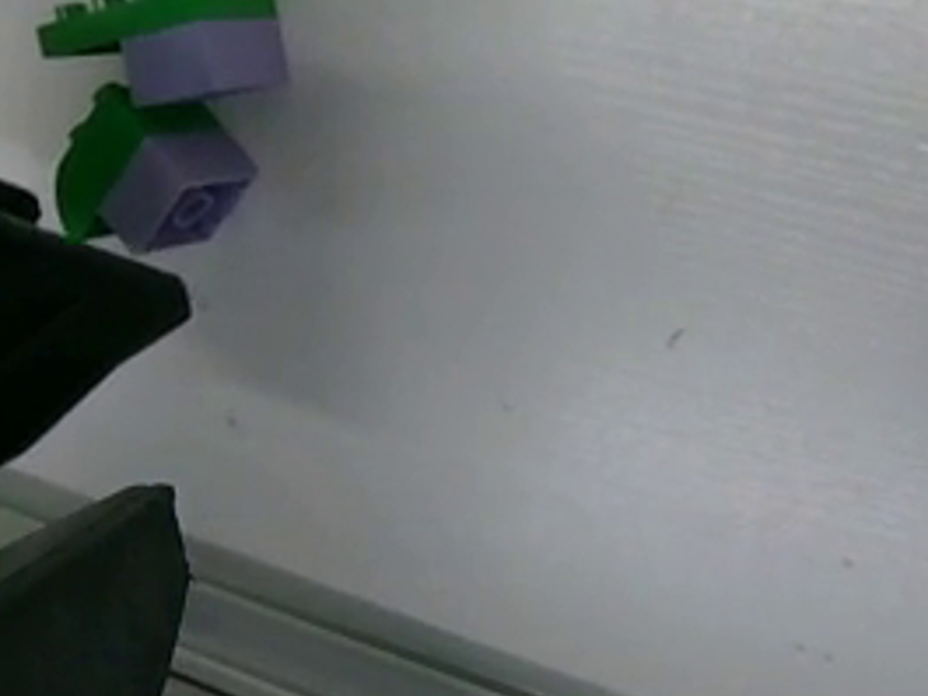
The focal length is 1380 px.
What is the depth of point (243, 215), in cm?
41.9
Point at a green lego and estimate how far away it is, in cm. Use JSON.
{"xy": [89, 26], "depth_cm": 38.7}
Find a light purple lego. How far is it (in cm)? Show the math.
Location: (222, 57)
Endpoints: (126, 74), (281, 47)
Span in pixels = sqrt((281 - 126)**2 + (74 - 47)**2) = 157 px
True span ~ 4.3 cm
Distance from the camera = focal length * true span / span in pixels = 1380 * 4.3 / 157 = 37.8 cm
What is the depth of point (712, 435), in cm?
36.3
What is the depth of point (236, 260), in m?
0.423
